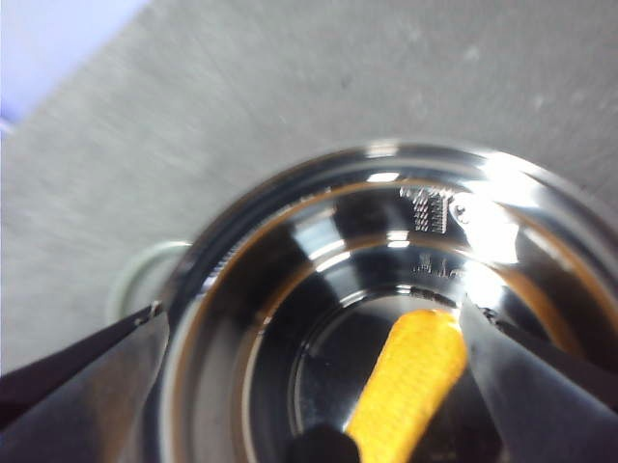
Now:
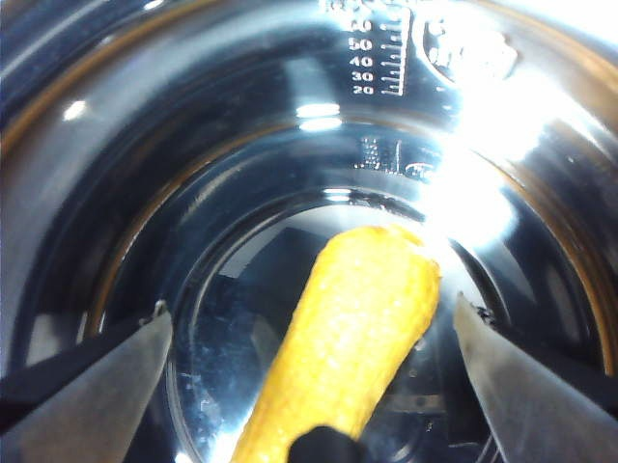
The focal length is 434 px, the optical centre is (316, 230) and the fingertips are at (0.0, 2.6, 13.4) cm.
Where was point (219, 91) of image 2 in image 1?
[339, 226]
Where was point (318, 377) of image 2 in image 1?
[394, 395]
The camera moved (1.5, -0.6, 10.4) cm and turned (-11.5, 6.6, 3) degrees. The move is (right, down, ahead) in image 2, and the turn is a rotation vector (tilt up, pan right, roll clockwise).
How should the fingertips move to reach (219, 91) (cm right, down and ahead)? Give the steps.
In image 1: (339, 226)
Lens distortion: small
Without the rotation = (339, 226) rotated by (11.5, -6.6, -3) degrees = (286, 138)
Disparity in x = 286 − 219 = 67 px
Pixels from centre = 286 − 316 = -30 px
Depth = (focal length × move right − pixels from centre × move ahead) ÷ disparity = (434 × 1.5 − (-30) × 10.4) ÷ 67 = (651 − (-312)) ÷ 67 = 963 ÷ 67 = 14.4 cm
Right of the camera = (x − centre x) × depth ÷ focal length = (219 − 316) × 14.4 ÷ 434 = -3.2 cm
Down from the camera = (y − centre y) × depth ÷ focal length = (91 − 230) × 14.4 ÷ 434 = -4.6 cm
From the fingertips = (right, down, depth) − fingertips = (-3.2, -4.6, 14.4) − (0.0, 2.6, 13.4) = (-3.2, -7.2, 1.0) cm
Between the fingers? no
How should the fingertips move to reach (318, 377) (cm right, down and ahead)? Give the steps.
In image 1: (394, 395)
Lens distortion: small
Without the rotation = (394, 395) rotated by (11.5, -6.6, -3) degrees = (346, 297)
Disparity in y = 297 − 377 = -80 px
Pixels from centre = 297 − 230 = 67 px
Depth = (focal length × move down − pixels from centre × move ahead) ÷ disparity = (434 × (-0.6) − 67 × 10.4) ÷ (-80) = (-260.4 − 696.8) ÷ (-80) = -957.2 ÷ (-80) = 12.0 cm
Right of the camera = (x − centre x) × depth ÷ focal length = (318 − 316) × 12.0 ÷ 434 = 0.1 cm
Down from the camera = (y − centre y) × depth ÷ focal length = (377 − 230) × 12.0 ÷ 434 = 4.1 cm
From the fingertips = (right, down, depth) − fingertips = (0.1, 4.1, 12.0) − (0.0, 2.6, 13.4) = (0.1, 1.5, -1.4) cm
Between the fingers? yes
